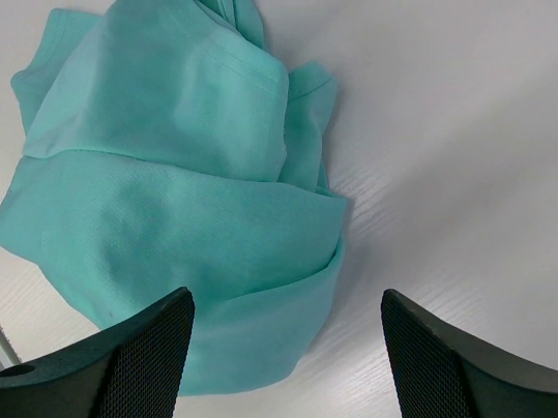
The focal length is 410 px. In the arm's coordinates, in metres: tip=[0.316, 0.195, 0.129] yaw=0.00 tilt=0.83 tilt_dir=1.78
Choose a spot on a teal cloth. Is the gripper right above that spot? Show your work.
Teal cloth: at (170, 171)
Where the gripper would land: (315, 274)
Gap right in the picture ≈ -0.059 m
Gap up in the picture ≈ 0.050 m
Picture right, in the arm's axes = (cos(yaw), sin(yaw)) = (cos(0.00), sin(0.00)) = (1.000, 0.000)
Picture up, in the arm's axes = (-sin(yaw), cos(yaw)) = (0.000, 1.000)
Move = gap right × picture right + gap up × picture up = -0.059 × (1.000, 0.000) + 0.050 × (0.000, 1.000) = (-0.059, 0.050) m
Goal = tip + move = (0.316, 0.195) + (-0.059, 0.050) = (0.257, 0.245) m
Length of the move = √((-0.059)² + 0.050²) = 0.077 m
Lined up (within 0.02 m)? 0.077 ≥ 0.02, so no
